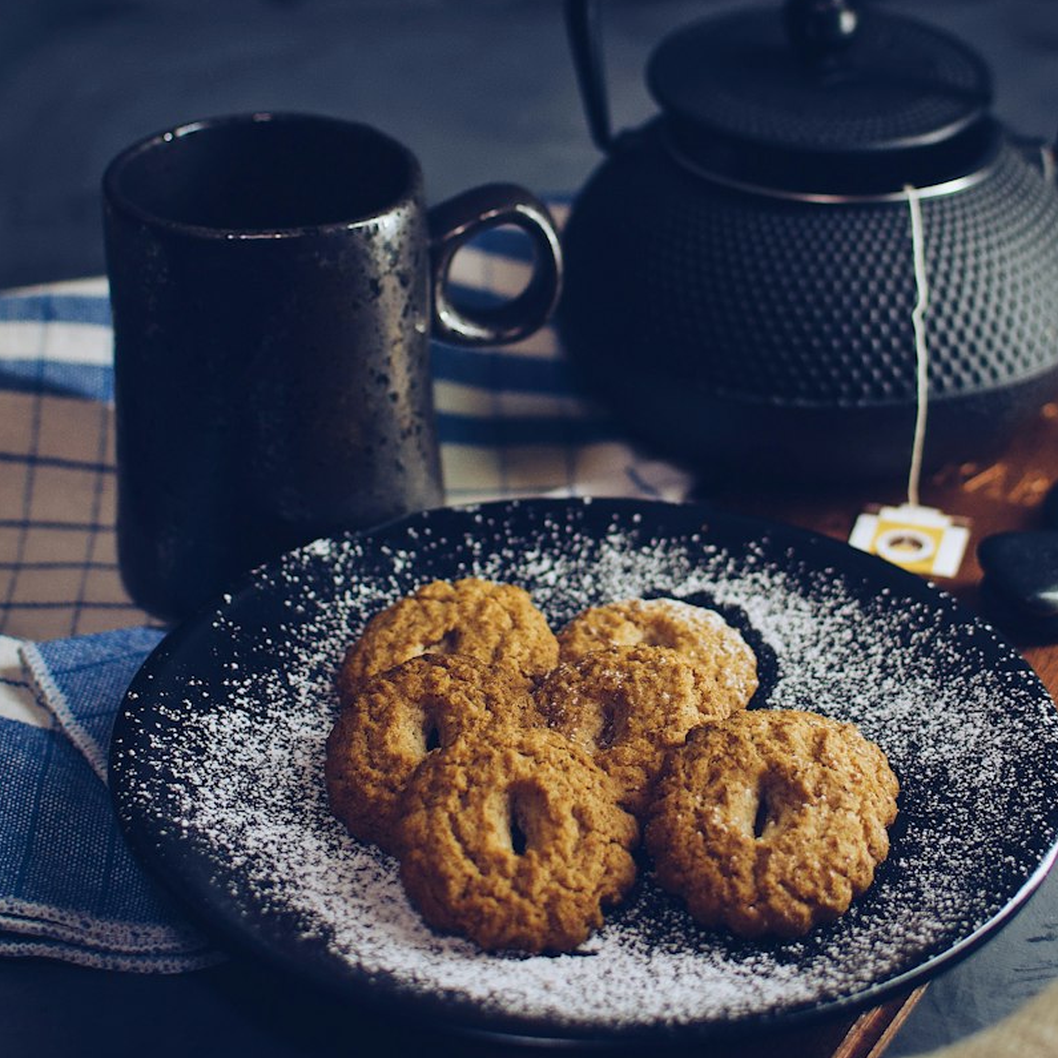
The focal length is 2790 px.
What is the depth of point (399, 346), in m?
0.67
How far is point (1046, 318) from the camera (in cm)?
73.8
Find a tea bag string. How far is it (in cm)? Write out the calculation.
Position in the image: (917, 344)
Edges: (909, 184), (917, 499)
Span in the image = √((917 − 909)² + (499 − 184)²) = 315 px
Physical span ≈ 8.1 cm
Depth = focal length × physical span ÷ span in the image = 2790 × 8.1 ÷ 315 = 71.7 cm
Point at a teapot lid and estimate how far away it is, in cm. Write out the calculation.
Position in the image: (824, 91)
Edges: (648, 71), (988, 107)
Span in the image = √((988 − 648)² + (107 − 71)²) = 342 px
Physical span ≈ 9.0 cm
Depth = focal length × physical span ÷ span in the image = 2790 × 9.0 ÷ 342 = 73.4 cm
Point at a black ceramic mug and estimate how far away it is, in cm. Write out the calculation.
Position in the image: (284, 338)
Edges: (160, 614), (375, 131)
Span in the image = √((375 − 160)² + (614 − 131)²) = 529 px
Physical span ≈ 12.5 cm
Depth = focal length × physical span ÷ span in the image = 2790 × 12.5 ÷ 529 = 65.9 cm
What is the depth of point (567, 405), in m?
0.80
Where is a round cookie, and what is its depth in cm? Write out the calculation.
Position in the image: (769, 821)
Edges: (652, 861), (896, 779)
Span in the image = √((896 − 652)² + (861 − 779)²) = 257 px
Physical span ≈ 5.3 cm
Depth = focal length × physical span ÷ span in the image = 2790 × 5.3 ÷ 257 = 57.5 cm
